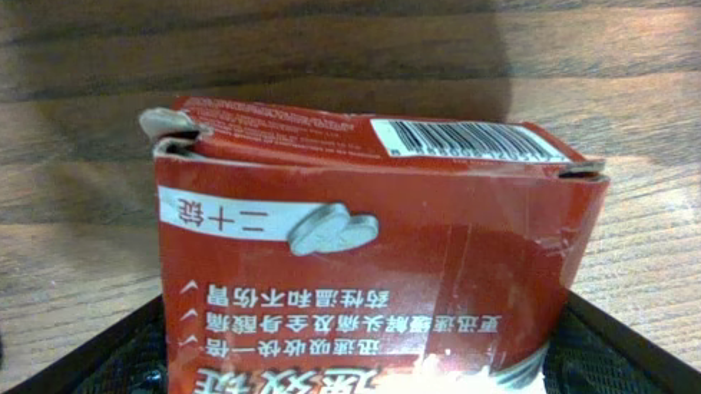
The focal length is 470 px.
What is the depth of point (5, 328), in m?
0.110
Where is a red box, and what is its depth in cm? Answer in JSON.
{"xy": [373, 235], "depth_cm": 6.6}
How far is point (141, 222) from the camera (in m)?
0.104
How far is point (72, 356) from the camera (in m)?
0.066
